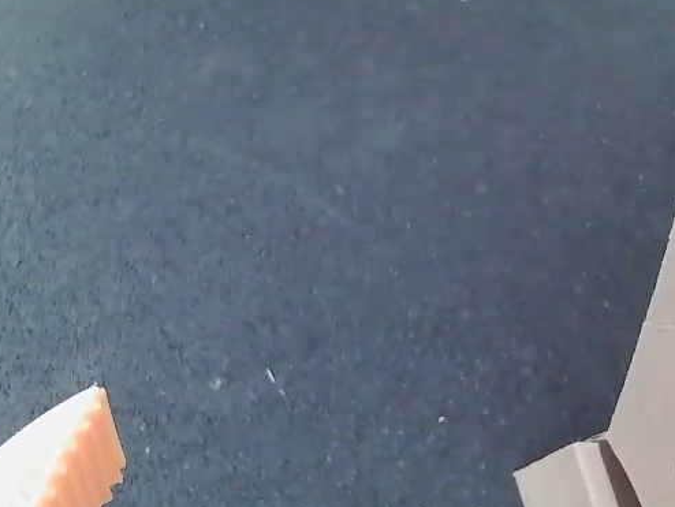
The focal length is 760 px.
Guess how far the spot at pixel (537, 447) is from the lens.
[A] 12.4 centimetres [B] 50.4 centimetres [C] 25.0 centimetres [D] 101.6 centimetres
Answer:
C
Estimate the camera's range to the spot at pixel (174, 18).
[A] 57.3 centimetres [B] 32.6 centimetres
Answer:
B
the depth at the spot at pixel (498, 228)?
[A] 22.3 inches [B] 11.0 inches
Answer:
B
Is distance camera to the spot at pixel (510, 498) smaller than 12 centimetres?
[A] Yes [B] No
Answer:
B
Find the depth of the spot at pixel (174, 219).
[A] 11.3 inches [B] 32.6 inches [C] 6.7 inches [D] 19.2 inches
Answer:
A
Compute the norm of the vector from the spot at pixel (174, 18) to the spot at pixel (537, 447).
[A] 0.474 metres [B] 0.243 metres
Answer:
B
